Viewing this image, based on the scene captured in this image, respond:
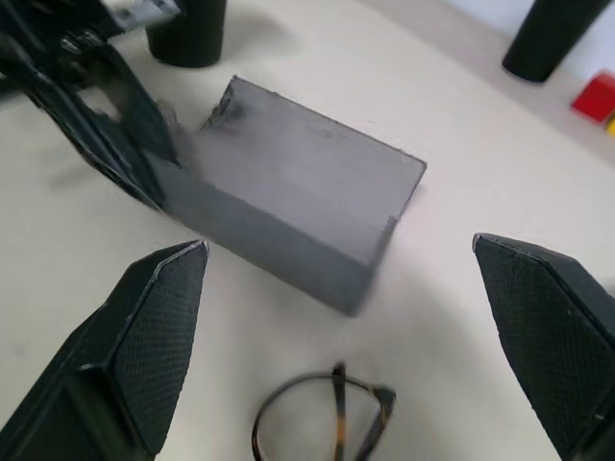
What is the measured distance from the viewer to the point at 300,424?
6.30 inches

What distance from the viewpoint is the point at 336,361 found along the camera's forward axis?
7.08 inches

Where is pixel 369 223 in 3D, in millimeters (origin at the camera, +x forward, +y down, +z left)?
(231, -4, -41)

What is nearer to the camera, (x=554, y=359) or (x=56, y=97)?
(x=554, y=359)

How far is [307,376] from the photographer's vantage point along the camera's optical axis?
6.81 inches

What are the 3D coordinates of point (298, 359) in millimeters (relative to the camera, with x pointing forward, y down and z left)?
(178, 61, 2)

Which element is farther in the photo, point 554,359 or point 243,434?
point 243,434

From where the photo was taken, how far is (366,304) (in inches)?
7.93

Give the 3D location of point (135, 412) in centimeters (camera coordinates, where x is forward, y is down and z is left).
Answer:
(6.2, 3.0, 2.8)

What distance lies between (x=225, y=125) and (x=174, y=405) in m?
0.22

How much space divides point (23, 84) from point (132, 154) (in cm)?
5.1

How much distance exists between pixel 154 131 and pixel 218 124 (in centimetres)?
9.1

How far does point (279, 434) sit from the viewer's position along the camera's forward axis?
156 millimetres

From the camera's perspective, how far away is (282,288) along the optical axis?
0.653 feet

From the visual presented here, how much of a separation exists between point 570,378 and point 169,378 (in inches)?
2.91

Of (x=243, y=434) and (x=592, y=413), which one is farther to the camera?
(x=243, y=434)

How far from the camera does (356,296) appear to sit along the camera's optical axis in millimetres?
201

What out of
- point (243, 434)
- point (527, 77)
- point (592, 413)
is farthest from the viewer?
point (527, 77)

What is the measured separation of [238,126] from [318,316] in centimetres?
15.0

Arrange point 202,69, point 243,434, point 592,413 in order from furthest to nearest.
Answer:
point 202,69 → point 243,434 → point 592,413

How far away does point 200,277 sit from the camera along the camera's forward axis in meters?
0.10

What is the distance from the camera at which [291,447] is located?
0.506 feet
